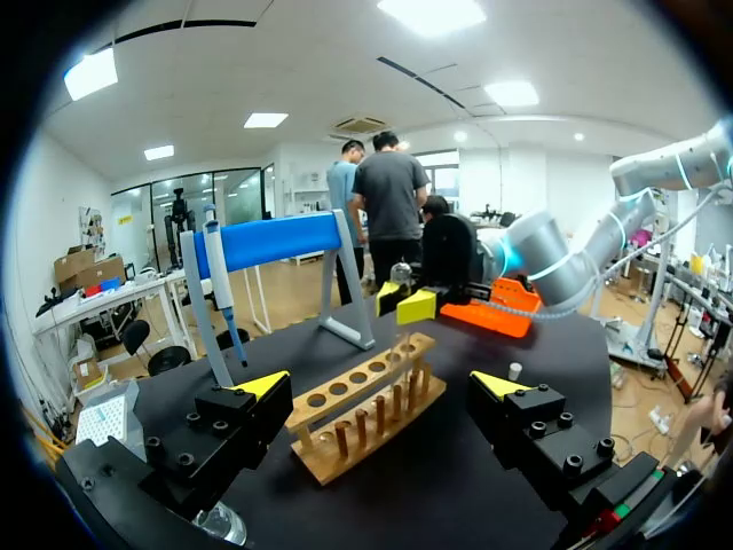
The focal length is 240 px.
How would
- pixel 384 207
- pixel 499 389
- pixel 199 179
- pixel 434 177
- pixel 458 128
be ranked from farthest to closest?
pixel 434 177
pixel 199 179
pixel 458 128
pixel 384 207
pixel 499 389

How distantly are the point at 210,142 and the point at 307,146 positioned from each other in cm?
205.1

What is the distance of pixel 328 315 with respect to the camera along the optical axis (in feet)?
1.89

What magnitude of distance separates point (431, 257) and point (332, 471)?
0.936 feet

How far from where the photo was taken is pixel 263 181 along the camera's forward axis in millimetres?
5152

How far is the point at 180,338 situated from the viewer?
4.451 feet

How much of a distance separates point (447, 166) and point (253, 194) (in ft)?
15.64

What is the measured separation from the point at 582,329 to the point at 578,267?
0.33 metres

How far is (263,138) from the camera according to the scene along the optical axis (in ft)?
11.78

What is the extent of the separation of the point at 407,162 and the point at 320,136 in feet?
12.47

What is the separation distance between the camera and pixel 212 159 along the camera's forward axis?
13.083 ft

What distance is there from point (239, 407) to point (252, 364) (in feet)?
1.41

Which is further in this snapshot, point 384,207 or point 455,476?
point 384,207

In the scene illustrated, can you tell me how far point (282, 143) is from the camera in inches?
157.23

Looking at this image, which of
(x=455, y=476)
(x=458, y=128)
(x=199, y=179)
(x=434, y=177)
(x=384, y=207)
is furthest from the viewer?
(x=434, y=177)

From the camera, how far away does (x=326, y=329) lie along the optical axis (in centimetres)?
56.6

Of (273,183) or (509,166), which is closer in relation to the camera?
(509,166)

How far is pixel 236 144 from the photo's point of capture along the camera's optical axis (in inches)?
140.86

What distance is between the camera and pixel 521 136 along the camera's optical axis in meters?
3.31

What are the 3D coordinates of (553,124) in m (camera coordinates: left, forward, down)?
(-2.707, 2.381, -2.521)

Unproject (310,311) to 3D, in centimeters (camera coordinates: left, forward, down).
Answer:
(72.5, 252.9, 25.8)

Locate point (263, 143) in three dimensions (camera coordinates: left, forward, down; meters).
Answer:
(2.335, 3.923, -2.914)

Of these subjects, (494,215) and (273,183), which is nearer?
(494,215)
